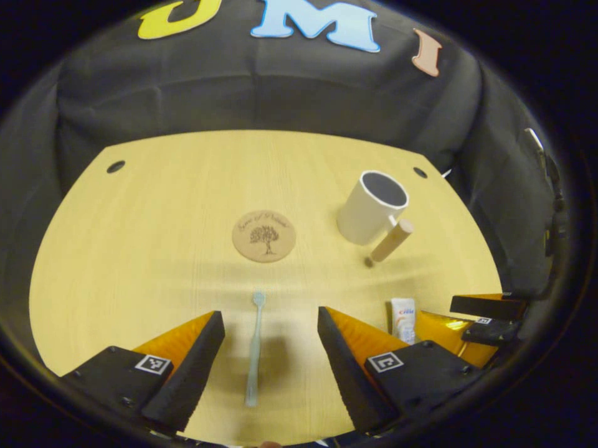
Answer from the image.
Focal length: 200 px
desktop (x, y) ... (153, 249)
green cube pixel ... not in the image
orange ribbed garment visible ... no
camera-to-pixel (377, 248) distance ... 0.277 m
